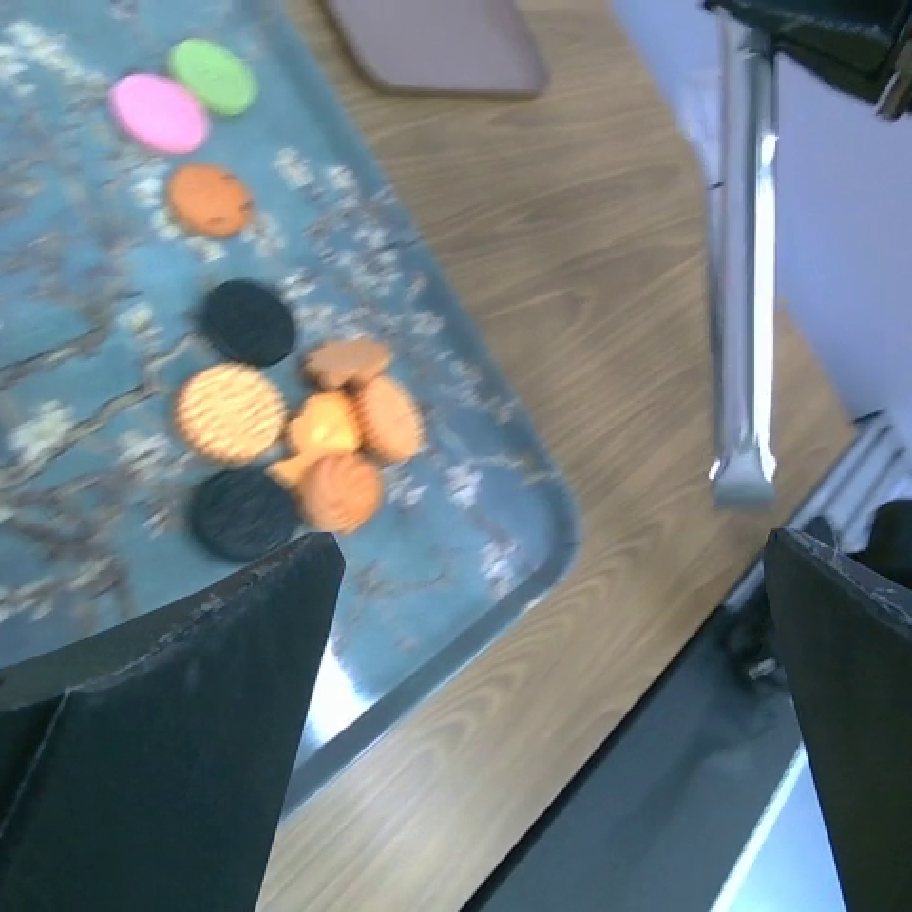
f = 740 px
**Question:** Suppose the picture is drawn on a screen starting at its top row. Which shows up first, the pink cookie located at (156, 109) or the round orange cookie located at (228, 409)?
**Answer:** the pink cookie

**Question:** With y growing downward, would a filter keeping objects whose y is greater than the y of the black cookie located at (244, 513) keep the pink cookie located at (156, 109)?
**Answer:** no

